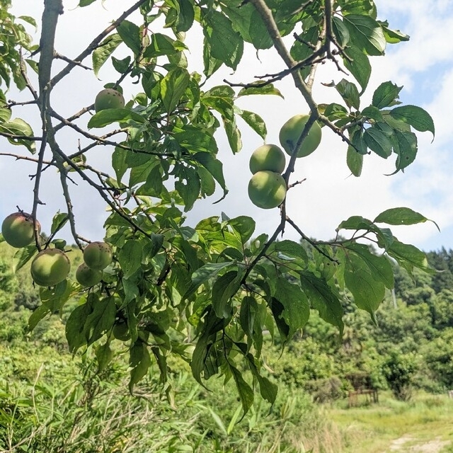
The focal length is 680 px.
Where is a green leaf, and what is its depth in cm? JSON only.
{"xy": [205, 343], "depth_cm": 73.2}
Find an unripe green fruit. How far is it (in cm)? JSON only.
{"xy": [296, 133], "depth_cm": 72.4}
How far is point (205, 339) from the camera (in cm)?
73.1
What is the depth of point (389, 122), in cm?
69.1
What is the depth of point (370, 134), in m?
0.679
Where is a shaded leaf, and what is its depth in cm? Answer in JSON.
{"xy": [402, 217], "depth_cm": 68.2}
